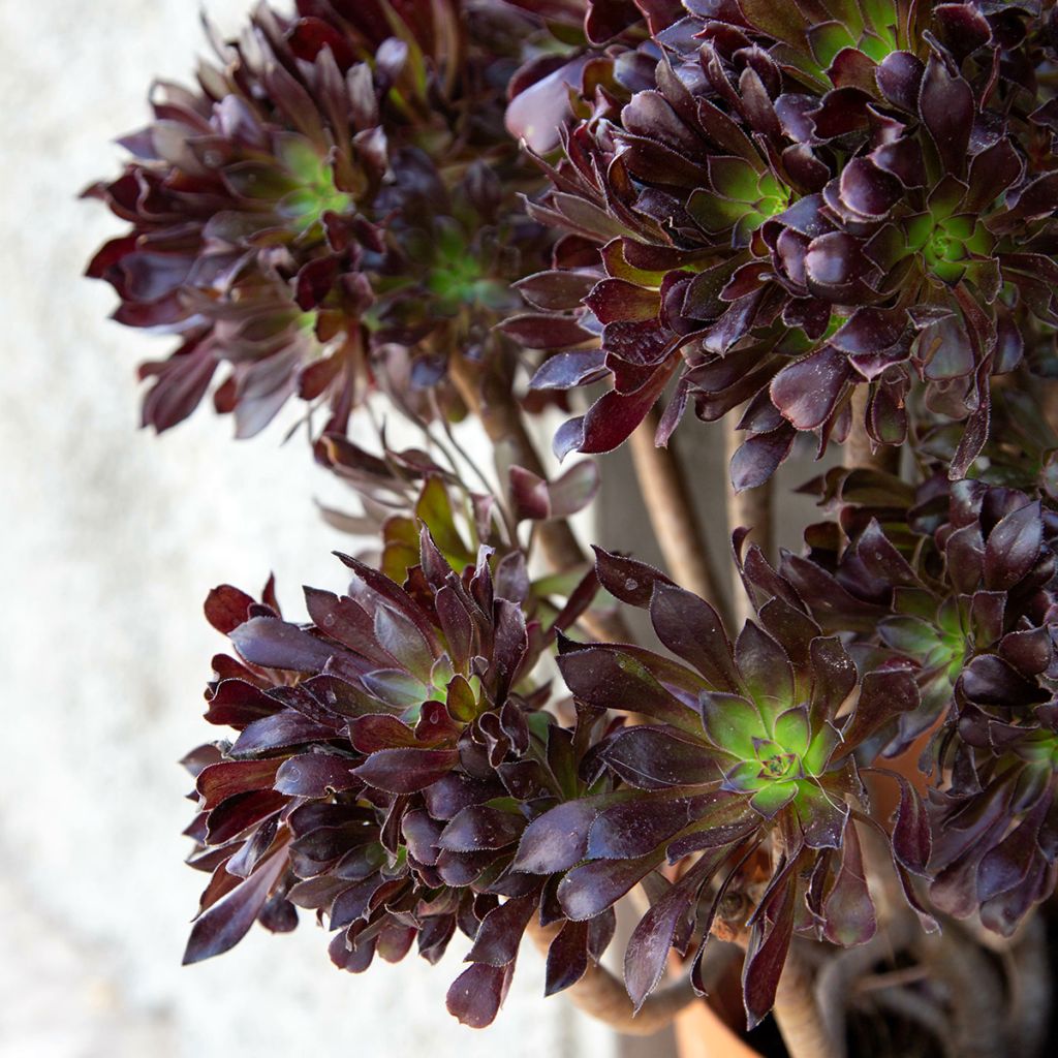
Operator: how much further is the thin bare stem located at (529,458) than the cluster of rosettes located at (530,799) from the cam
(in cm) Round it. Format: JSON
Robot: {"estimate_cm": 24}
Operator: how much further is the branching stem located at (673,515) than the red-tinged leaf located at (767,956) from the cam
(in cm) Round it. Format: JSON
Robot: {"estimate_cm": 29}
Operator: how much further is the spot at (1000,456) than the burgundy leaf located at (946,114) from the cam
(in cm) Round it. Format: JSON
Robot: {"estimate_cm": 15}
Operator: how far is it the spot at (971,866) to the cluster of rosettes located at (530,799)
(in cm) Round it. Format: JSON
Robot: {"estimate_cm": 18}
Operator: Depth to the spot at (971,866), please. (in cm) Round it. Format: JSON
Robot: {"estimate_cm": 78}
